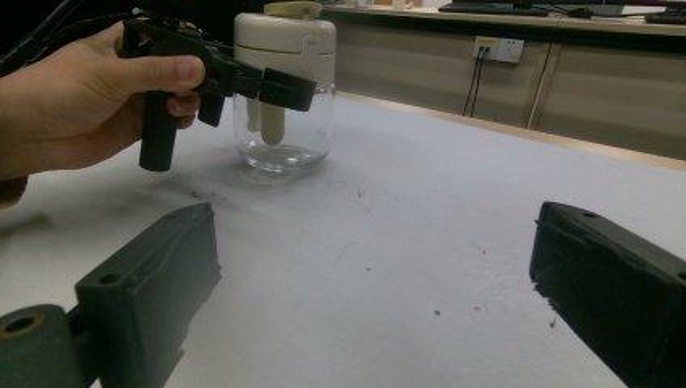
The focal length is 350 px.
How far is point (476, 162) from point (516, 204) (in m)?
0.076

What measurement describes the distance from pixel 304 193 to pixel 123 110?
0.467 ft

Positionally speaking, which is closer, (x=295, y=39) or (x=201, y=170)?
(x=295, y=39)

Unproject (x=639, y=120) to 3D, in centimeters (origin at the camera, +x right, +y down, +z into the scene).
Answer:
(101.3, -25.0, 118.8)

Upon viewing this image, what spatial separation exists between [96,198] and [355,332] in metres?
0.230

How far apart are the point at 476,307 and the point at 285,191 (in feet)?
0.542

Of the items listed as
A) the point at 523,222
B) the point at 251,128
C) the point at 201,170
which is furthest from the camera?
the point at 201,170

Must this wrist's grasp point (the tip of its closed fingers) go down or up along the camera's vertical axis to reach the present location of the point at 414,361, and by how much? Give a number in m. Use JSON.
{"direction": "down", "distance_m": 0.069}

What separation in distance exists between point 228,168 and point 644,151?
146.8cm

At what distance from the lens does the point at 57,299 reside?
0.182 meters

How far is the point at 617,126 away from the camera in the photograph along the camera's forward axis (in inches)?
48.35

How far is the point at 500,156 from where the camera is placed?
354 mm

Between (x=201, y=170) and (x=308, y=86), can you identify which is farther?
(x=201, y=170)

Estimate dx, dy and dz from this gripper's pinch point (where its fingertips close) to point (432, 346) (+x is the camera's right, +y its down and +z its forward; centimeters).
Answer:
(3.4, 6.5, 5.2)

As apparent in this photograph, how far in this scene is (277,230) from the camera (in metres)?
0.241

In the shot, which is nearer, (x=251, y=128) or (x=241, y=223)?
(x=241, y=223)

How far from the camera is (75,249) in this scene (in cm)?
21.7

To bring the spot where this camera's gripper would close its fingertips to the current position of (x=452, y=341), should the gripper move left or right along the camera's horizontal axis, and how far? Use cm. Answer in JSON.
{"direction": "right", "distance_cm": 4.3}

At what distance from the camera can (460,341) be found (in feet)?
0.547

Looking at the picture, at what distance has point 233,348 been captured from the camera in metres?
0.162

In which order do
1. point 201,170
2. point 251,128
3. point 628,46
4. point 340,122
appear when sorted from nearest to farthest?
1. point 251,128
2. point 201,170
3. point 340,122
4. point 628,46

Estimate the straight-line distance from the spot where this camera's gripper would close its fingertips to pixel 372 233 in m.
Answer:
0.129

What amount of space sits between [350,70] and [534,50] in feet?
2.484

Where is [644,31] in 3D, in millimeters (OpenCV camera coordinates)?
(932, -501, 1079)

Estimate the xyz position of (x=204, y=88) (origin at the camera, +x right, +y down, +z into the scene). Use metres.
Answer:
(-0.084, -0.065, 0.215)

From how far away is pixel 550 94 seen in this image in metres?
1.294

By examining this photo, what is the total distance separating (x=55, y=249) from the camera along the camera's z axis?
21.7 centimetres
